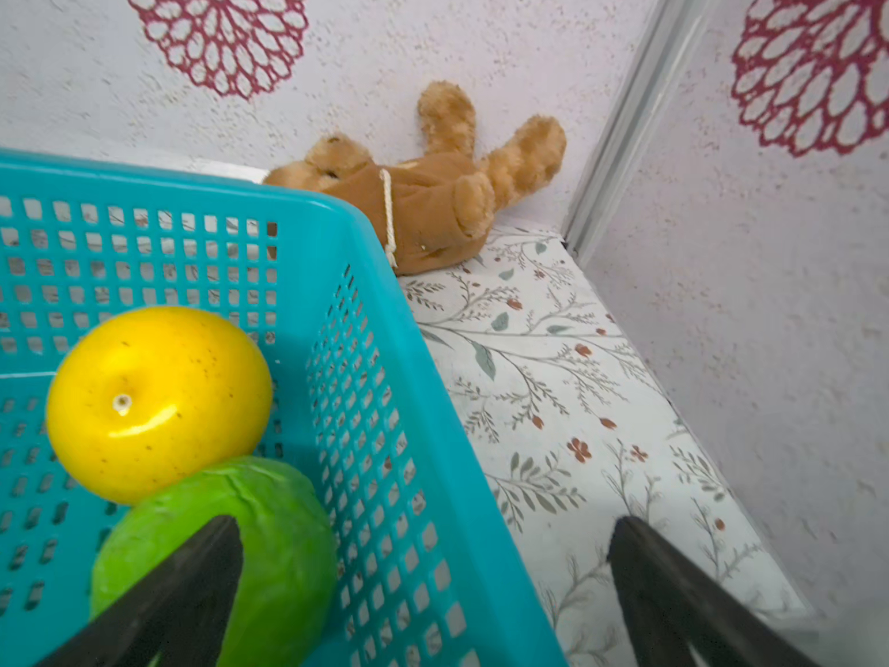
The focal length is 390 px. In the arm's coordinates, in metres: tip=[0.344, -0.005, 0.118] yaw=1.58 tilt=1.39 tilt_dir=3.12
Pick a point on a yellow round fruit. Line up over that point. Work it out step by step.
Yellow round fruit: at (156, 400)
Spot straight below the gripper: (398, 627)
Error right in the image ≈ -0.113 m
Error up in the image ≈ 0.069 m
Image right, in the arm's axes = (cos(yaw), sin(yaw)) = (cos(1.58), sin(1.58)) = (-0.009, 1.000)
Image up, in the arm's axes = (-sin(yaw), cos(yaw)) = (-1.000, -0.009)
Move = error right * image right + error up * image up = -0.113 * (-0.009, 1.000) + 0.069 * (-1.000, -0.009) = (-0.068, -0.114) m
New position = tip + move = (0.344, -0.005) + (-0.068, -0.114) = (0.276, -0.119) m
Distance to move = sqrt((-0.068)^2 + (-0.114)^2) = 0.133 m
Lined up already (within 0.02 m)? 0.133 >= 0.02, so no
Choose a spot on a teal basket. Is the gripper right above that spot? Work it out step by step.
Teal basket: at (404, 400)
Spot straight below the gripper: (398, 627)
Error right in the image ≈ -0.008 m
Error up in the image ≈ 0.053 m
Image right, in the arm's axes = (cos(yaw), sin(yaw)) = (cos(1.58), sin(1.58)) = (-0.009, 1.000)
Image up, in the arm's axes = (-sin(yaw), cos(yaw)) = (-1.000, -0.009)
Move = error right * image right + error up * image up = -0.008 * (-0.009, 1.000) + 0.053 * (-1.000, -0.009) = (-0.053, -0.008) m
New position = tip + move = (0.344, -0.005) + (-0.053, -0.008) = (0.291, -0.013) m
Distance to move = sqrt((-0.053)^2 + (-0.008)^2) = 0.054 m
Lined up (within 0.02 m)? 0.054 >= 0.02, so no
